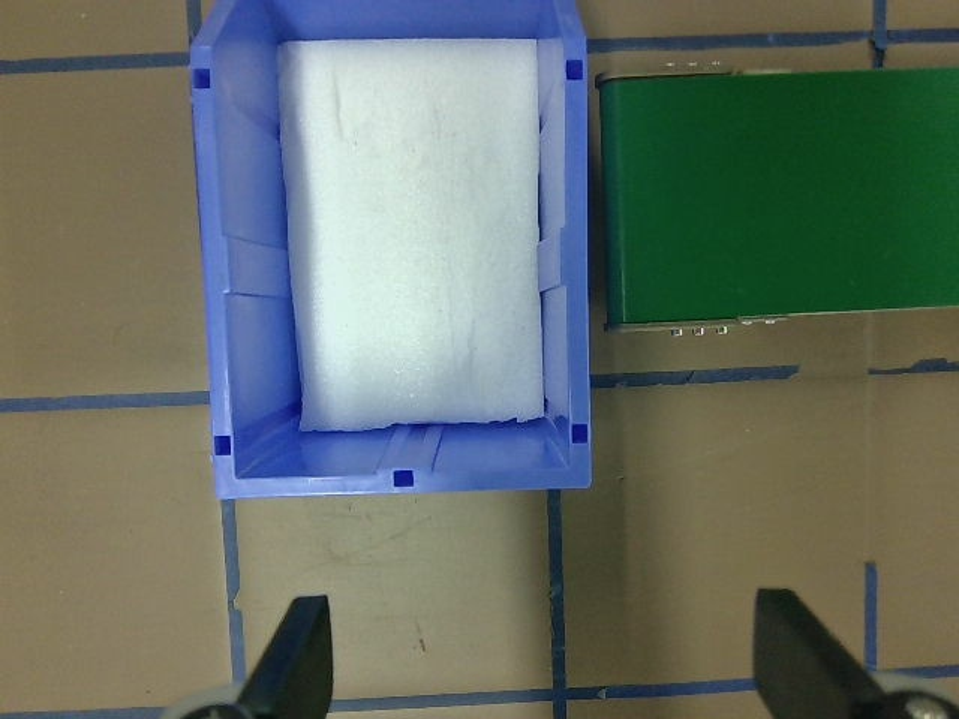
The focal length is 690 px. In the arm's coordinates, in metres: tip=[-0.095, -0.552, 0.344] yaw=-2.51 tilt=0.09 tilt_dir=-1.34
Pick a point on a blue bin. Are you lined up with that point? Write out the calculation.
Blue bin: pixel (264, 457)
Where the gripper would land: (492, 437)
Offset right in the picture ~ -0.135 m
Offset up in the picture ~ -0.004 m
Picture right, in the arm's axes = (cos(yaw), sin(yaw)) = (cos(-2.51), sin(-2.51)) = (-0.807, -0.590)
Picture up, in the arm's axes = (-sin(yaw), cos(yaw)) = (0.590, -0.807)
Move = offset right * picture right + offset up * picture up = -0.135 * (-0.807, -0.590) + (-0.004) * (0.590, -0.807) = (0.107, 0.083) m
Target = tip + move = (-0.095, -0.552) + (0.107, 0.083) = (0.012, -0.469) m
Length of the move = sqrt(0.107**2 + 0.083**2) = 0.135 m
Lined up (within 0.02 m)? 0.135 >= 0.02, so no
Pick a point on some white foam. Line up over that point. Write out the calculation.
White foam: pixel (411, 135)
Where the gripper would land: (492, 437)
Offset right in the picture ~ -0.049 m
Offset up in the picture ~ 0.199 m
Picture right, in the arm's axes = (cos(yaw), sin(yaw)) = (cos(-2.51), sin(-2.51)) = (-0.807, -0.590)
Picture up, in the arm's axes = (-sin(yaw), cos(yaw)) = (0.590, -0.807)
Move = offset right * picture right + offset up * picture up = -0.049 * (-0.807, -0.590) + 0.199 * (0.590, -0.807) = (0.157, -0.132) m
Target = tip + move = (-0.095, -0.552) + (0.157, -0.132) = (0.062, -0.684) m
Length of the move = sqrt(0.157**2 + (-0.132)**2) = 0.205 m
Lined up before the move (within 0.02 m)? 0.205 >= 0.02, so no
